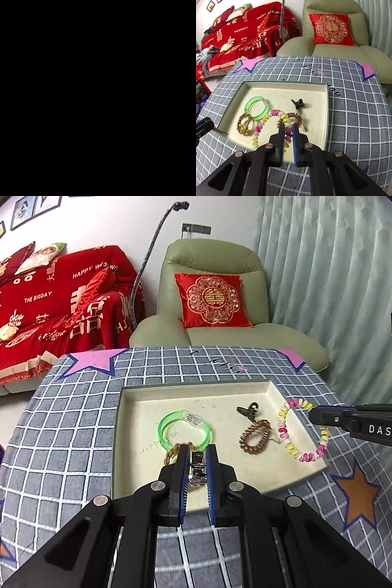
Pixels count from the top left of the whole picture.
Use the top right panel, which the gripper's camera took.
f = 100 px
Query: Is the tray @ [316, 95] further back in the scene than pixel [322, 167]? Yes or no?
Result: Yes.
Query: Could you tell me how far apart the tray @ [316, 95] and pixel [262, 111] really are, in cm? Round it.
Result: 16 cm.
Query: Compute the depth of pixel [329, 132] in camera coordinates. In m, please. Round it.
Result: 0.21 m.
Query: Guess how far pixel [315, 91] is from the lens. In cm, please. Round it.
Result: 29 cm.
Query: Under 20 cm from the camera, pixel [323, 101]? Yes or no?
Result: No.
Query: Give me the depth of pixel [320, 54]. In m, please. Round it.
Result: 0.65 m.
